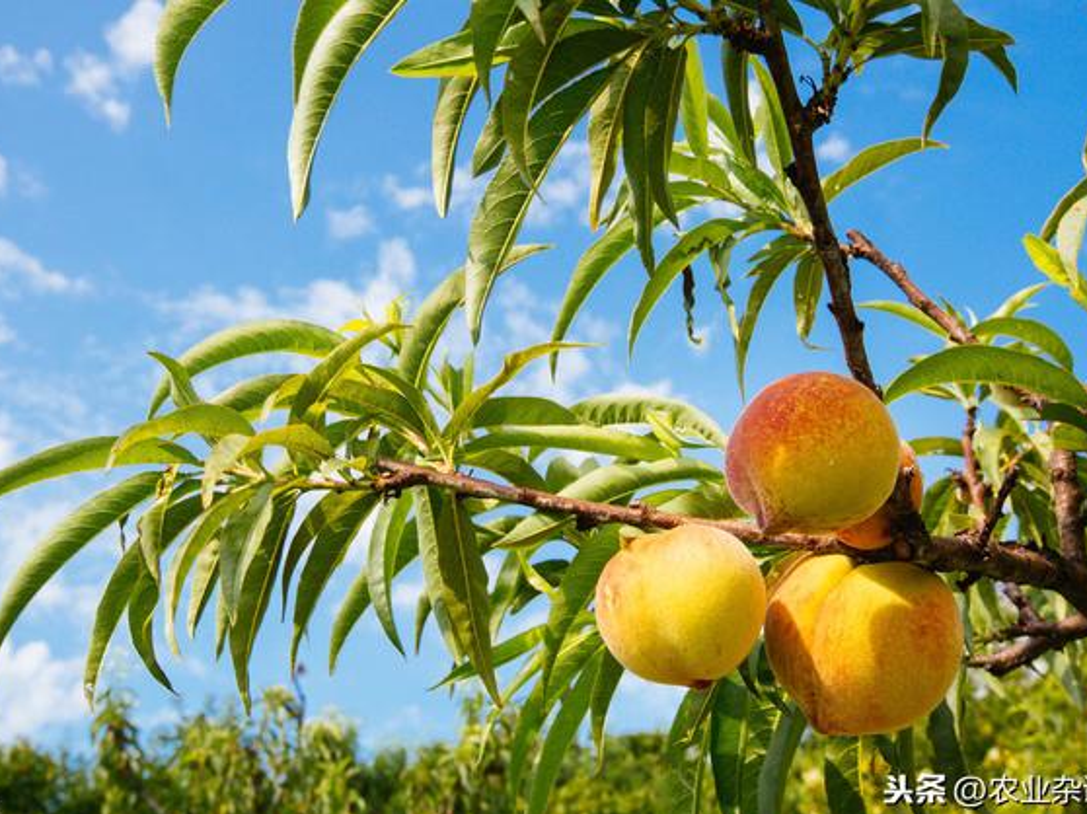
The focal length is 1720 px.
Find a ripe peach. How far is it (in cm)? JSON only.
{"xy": [863, 643], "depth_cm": 57.2}
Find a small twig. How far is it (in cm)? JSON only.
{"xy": [908, 287], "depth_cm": 79.2}
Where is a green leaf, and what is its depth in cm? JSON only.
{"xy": [519, 191], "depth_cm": 60.9}
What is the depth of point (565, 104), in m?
0.607
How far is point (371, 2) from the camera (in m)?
0.584
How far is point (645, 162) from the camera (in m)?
0.603
